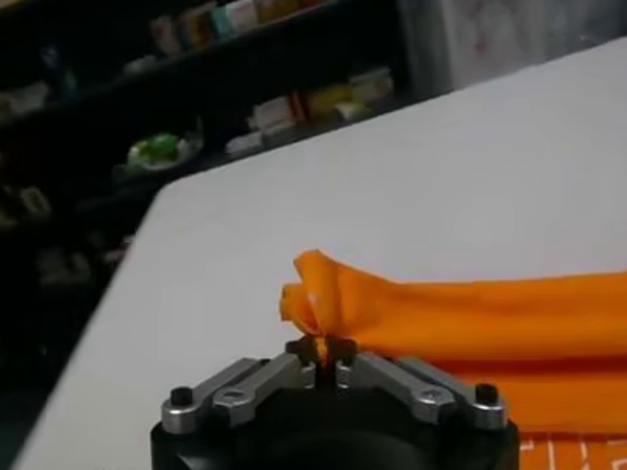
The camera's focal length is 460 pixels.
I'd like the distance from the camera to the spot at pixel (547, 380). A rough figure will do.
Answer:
Approximately 0.26 m.
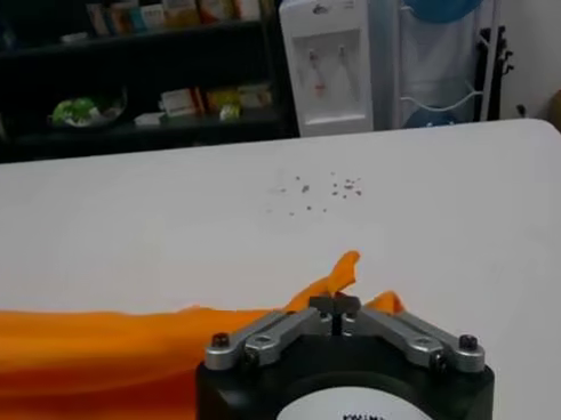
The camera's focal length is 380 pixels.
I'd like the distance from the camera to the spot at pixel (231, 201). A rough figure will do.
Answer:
Approximately 0.49 m.
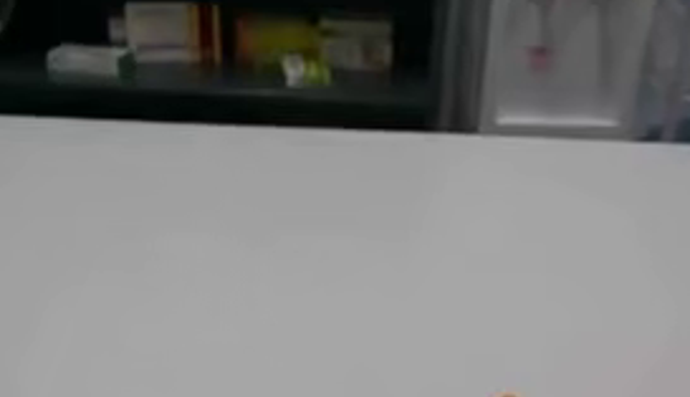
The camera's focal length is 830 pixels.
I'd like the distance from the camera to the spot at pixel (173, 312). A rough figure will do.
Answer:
Approximately 0.42 m.
